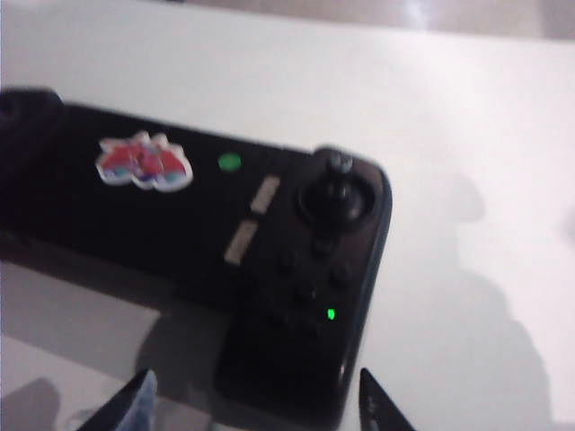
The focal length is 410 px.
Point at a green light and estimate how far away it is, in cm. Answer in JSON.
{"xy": [230, 161], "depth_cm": 18.1}
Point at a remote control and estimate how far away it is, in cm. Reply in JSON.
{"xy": [266, 233], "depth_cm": 14.7}
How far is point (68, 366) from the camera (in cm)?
15.5
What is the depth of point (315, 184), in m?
0.153
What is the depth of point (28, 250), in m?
0.172
